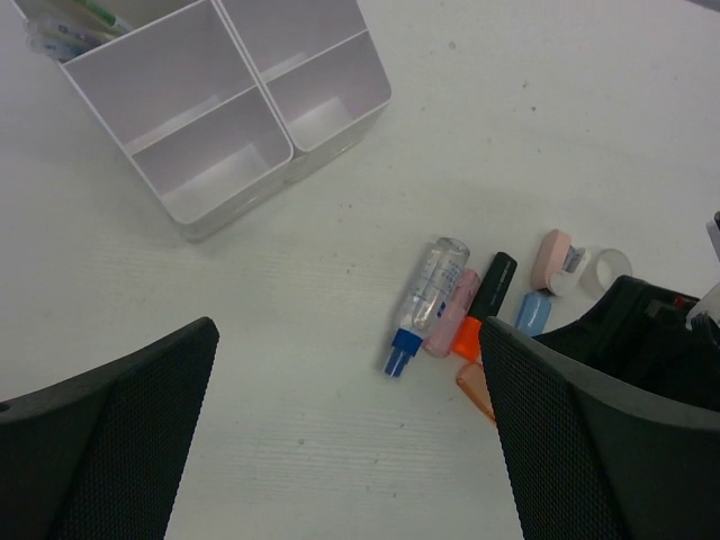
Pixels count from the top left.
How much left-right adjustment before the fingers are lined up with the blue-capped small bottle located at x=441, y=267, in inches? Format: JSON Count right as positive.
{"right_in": 2.9}
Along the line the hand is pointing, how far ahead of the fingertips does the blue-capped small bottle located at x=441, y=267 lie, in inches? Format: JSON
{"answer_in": 6.8}
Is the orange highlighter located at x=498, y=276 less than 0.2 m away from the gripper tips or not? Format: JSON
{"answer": false}
